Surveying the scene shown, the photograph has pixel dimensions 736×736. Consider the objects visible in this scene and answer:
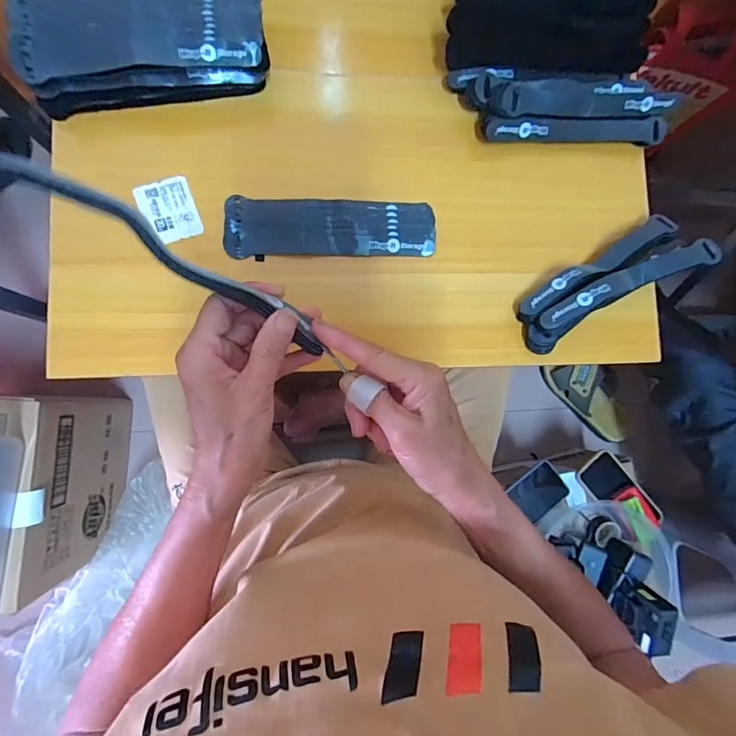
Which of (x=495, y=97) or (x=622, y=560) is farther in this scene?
(x=622, y=560)

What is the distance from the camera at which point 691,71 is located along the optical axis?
0.773 meters

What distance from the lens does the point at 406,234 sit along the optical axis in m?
0.411

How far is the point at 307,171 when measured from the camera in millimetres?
424

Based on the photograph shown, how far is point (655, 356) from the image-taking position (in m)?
0.448

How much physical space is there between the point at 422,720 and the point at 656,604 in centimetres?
65.8

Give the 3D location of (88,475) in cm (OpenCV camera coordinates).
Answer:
(-46.7, 17.9, 70.1)

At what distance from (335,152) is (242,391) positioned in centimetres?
30.4

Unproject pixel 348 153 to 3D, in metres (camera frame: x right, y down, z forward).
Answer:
(-0.020, -0.221, 0.432)

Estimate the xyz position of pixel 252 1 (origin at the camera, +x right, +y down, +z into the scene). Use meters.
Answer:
(-0.103, -0.328, 0.375)

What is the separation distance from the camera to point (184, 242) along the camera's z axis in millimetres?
389

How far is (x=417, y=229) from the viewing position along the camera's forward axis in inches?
16.28

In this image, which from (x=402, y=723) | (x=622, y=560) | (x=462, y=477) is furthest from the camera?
(x=622, y=560)

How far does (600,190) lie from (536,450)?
63.5cm

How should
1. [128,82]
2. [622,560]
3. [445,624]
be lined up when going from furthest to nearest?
1. [622,560]
2. [128,82]
3. [445,624]

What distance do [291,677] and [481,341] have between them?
0.327m

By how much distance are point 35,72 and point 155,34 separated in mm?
102

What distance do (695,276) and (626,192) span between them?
1.869ft

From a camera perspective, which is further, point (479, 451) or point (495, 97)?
point (479, 451)

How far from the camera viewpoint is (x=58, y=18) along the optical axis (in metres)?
0.352

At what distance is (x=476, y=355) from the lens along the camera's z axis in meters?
0.426

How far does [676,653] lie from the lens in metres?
0.842

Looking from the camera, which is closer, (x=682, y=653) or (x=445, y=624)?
(x=445, y=624)
